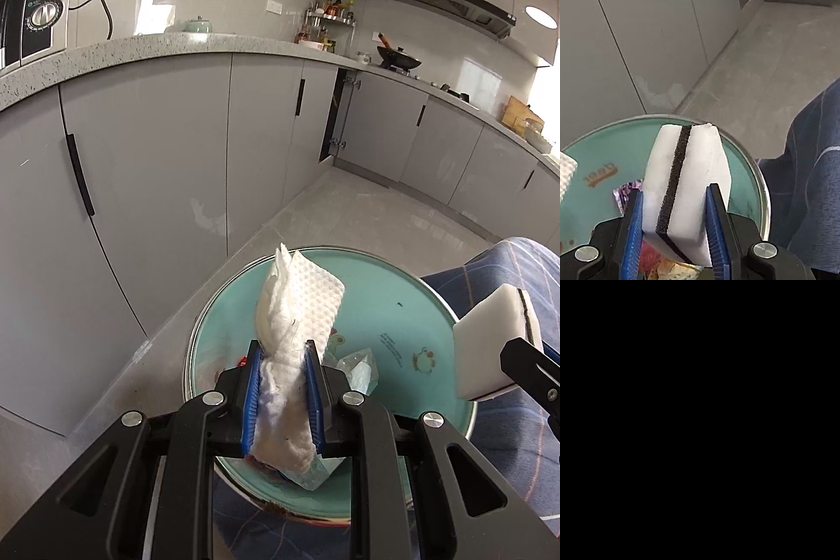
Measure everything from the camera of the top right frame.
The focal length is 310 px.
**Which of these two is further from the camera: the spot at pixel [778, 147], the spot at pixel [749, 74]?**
The spot at pixel [749, 74].

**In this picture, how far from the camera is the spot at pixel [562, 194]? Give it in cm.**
Approx. 19.2 centimetres.

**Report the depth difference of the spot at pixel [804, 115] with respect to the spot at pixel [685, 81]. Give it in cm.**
Approx. -77.1 centimetres.

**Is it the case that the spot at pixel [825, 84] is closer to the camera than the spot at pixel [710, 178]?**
No.

